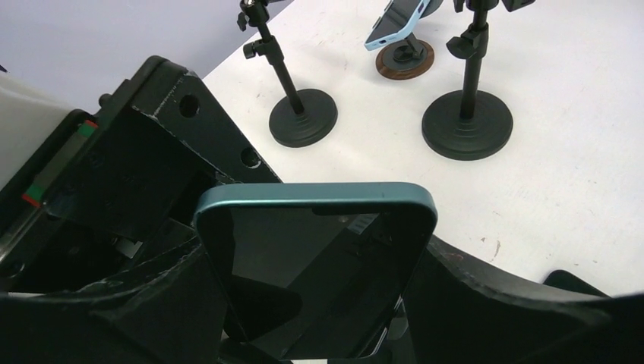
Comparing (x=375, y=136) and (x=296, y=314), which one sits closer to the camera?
(x=296, y=314)

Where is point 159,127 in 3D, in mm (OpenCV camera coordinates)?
(-61, -21, 121)

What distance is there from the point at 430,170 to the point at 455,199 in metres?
0.051

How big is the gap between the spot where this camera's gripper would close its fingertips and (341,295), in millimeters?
34

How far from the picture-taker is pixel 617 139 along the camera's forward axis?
0.377m

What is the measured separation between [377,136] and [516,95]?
0.196 meters

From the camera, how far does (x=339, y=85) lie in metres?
0.554

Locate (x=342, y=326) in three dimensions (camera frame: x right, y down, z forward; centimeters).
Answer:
(0.9, 6.2, 14.4)

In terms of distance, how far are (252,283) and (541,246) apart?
339mm

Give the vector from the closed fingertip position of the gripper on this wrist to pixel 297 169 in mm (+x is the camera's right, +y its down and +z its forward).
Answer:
(-36, -41, 335)

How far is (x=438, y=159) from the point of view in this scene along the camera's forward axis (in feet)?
1.405

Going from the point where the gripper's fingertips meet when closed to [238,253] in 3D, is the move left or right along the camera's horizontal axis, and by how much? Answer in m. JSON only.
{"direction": "left", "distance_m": 0.027}

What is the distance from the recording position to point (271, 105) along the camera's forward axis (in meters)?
0.574

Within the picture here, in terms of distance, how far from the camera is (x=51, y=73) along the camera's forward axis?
531mm

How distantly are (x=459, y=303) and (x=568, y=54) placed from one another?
0.538 meters

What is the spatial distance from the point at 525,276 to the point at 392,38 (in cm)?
32.0

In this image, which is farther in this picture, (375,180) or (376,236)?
(375,180)

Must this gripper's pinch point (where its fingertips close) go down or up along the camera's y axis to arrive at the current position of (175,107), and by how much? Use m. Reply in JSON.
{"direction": "up", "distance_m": 0.044}

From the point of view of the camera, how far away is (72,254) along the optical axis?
0.120 metres

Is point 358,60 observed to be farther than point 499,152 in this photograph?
Yes

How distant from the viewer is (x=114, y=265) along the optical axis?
0.135 metres

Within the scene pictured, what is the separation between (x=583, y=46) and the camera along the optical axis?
1.501 feet

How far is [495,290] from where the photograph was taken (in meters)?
0.068

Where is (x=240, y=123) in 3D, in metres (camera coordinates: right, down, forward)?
(-0.144, -0.106, 0.571)

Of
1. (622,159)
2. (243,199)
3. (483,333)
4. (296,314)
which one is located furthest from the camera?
(622,159)

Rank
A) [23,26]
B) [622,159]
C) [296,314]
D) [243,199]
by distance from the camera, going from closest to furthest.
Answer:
[243,199]
[296,314]
[622,159]
[23,26]

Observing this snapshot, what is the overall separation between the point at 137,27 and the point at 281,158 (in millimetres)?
372
